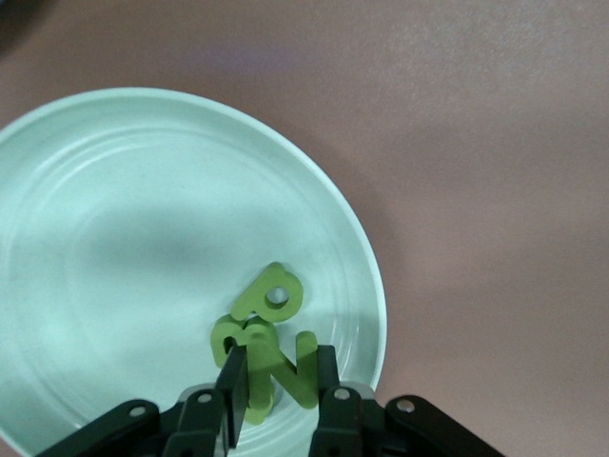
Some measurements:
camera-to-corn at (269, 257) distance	not in frame
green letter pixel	(285, 372)
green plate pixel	(114, 190)
